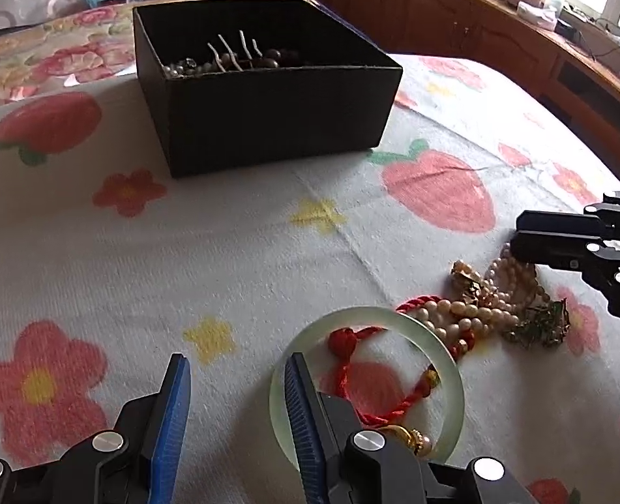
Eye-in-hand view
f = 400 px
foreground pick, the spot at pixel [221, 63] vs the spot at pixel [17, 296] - The spot at pixel [17, 296].
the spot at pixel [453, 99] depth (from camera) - 33 cm.
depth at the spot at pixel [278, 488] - 11 cm.
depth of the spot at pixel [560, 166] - 30 cm.
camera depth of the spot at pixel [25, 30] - 89 cm.
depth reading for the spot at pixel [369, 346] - 15 cm.
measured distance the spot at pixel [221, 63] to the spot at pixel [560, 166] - 29 cm.
